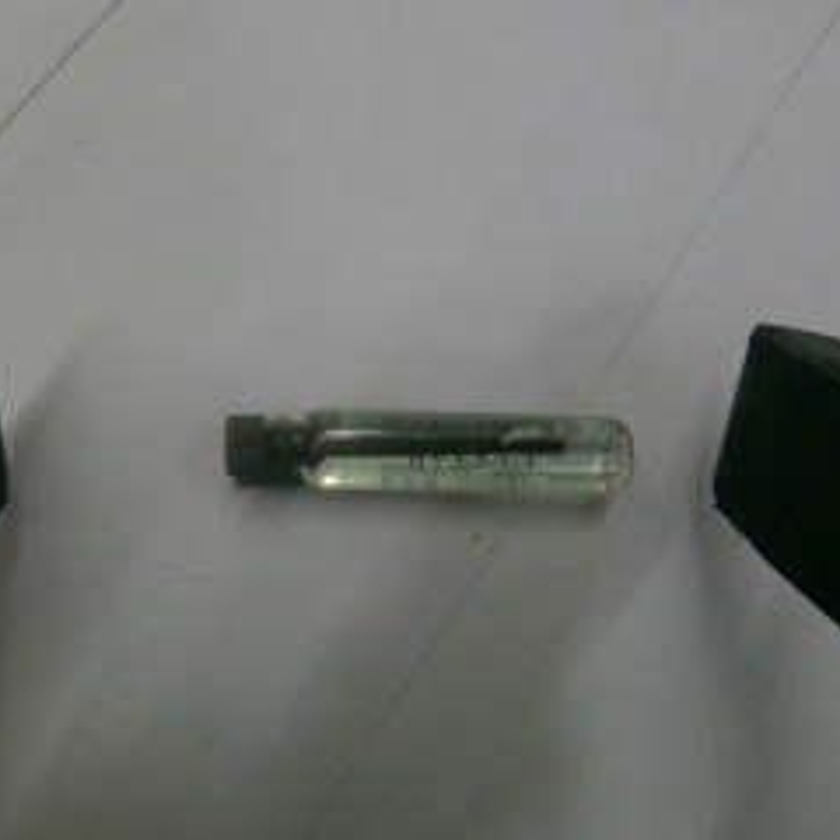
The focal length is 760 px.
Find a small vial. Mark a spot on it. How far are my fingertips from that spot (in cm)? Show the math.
Where the fingertips would meet: pixel (345, 387), depth: about 10.8 cm
Small vial: pixel (351, 449), depth: about 9.8 cm
Ahead = object depth - fingertip depth = 9.8 - 10.8 = -1.0 cm
Right of the fingertips: about 0.0 cm
Down from the fingertips: about 0.8 cm
Distance = sqrt(ahead^2 + right^2 + down^2) = sqrt((-1.0)^2 + 0.0^2 + 0.8^2) = 1.3 cm
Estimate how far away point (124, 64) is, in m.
0.115
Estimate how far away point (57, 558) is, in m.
0.099
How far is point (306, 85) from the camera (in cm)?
11.6
